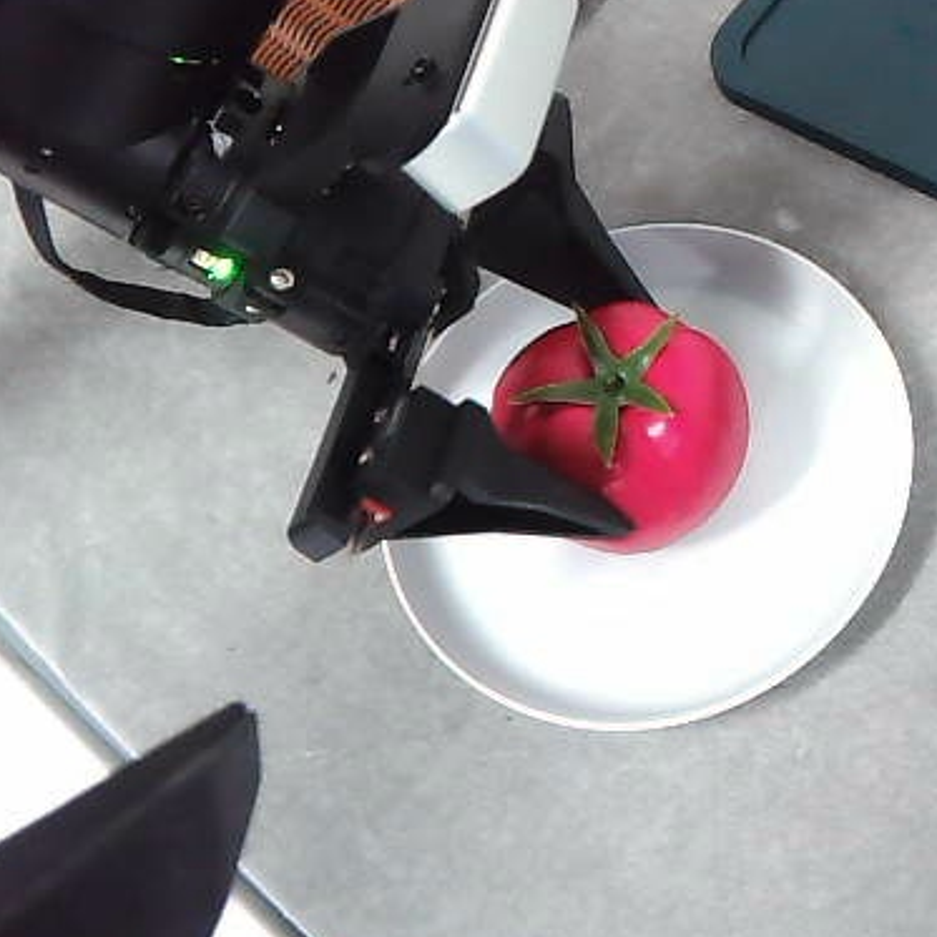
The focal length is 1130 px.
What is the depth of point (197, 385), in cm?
47.0
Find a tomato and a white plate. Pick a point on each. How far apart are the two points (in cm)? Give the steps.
Tomato: at (624, 398), depth ≈ 33.0 cm
White plate: at (579, 636), depth ≈ 37.8 cm
Offset in the image plane ≈ 7.8 cm
Depth offset = 37.8 - 33.0 = 4.8 cm
Total distance = √(offset in the image plane² + depth offset²) = √(7.8² + 4.8²) = 9.2 cm
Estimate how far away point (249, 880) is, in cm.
38.2
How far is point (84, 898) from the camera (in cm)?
8.8
